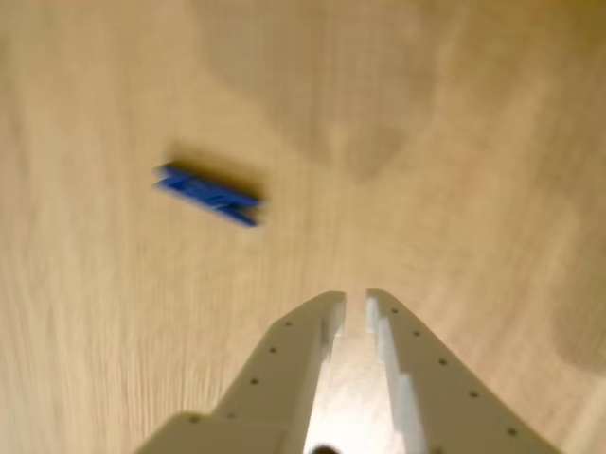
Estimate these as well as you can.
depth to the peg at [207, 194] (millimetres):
162
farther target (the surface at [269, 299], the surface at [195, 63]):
surface at [269, 299]
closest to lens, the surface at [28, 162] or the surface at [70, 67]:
surface at [70, 67]
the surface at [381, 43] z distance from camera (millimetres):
120
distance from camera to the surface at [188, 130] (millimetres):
162
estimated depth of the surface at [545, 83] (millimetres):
102
